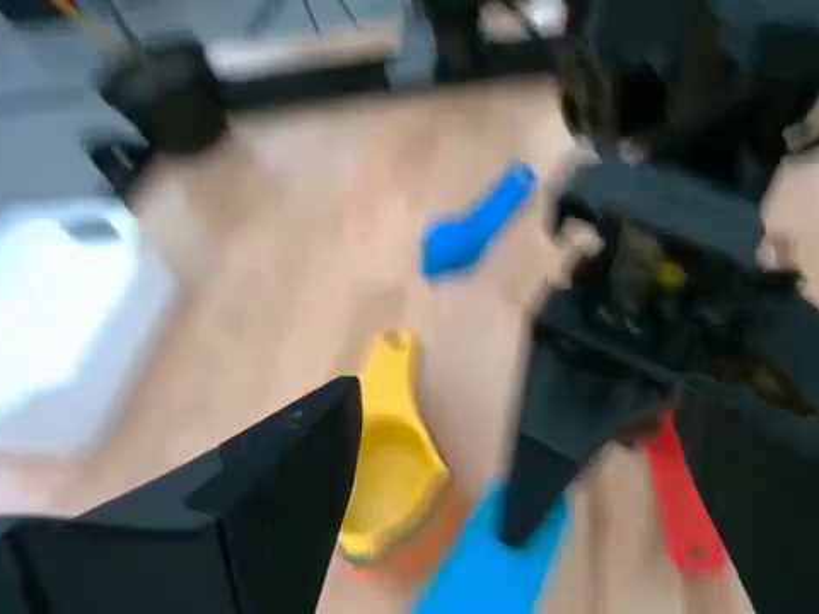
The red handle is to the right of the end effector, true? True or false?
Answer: true
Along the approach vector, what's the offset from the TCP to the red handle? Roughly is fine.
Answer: 0.13 m
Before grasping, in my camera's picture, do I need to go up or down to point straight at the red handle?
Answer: down
